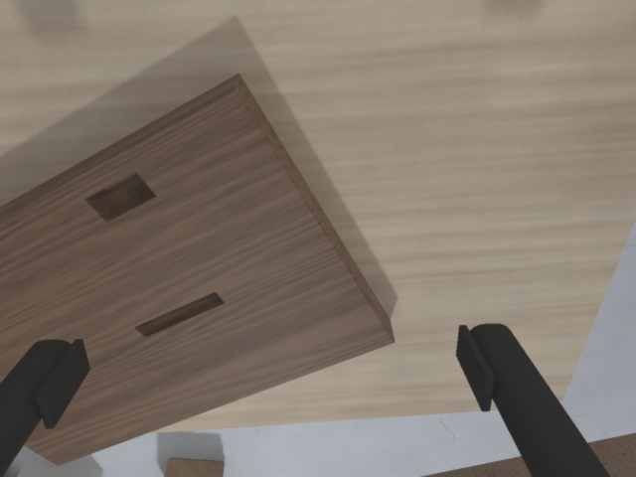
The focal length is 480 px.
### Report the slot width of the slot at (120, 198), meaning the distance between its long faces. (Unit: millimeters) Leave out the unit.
9

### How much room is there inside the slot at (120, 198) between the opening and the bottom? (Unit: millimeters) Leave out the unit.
6

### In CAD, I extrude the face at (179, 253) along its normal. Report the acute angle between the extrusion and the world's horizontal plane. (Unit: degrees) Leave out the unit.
90

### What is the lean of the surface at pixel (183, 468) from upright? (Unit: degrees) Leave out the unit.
0

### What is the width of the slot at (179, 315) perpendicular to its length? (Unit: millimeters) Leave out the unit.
6

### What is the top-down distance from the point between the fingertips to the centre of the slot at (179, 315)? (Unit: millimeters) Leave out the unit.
45

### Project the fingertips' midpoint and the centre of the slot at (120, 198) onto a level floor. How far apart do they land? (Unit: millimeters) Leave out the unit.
48

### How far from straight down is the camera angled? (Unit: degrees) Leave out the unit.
36

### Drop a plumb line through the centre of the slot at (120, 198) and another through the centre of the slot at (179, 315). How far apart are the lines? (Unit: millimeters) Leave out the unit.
48

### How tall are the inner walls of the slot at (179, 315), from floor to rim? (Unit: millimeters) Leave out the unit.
4

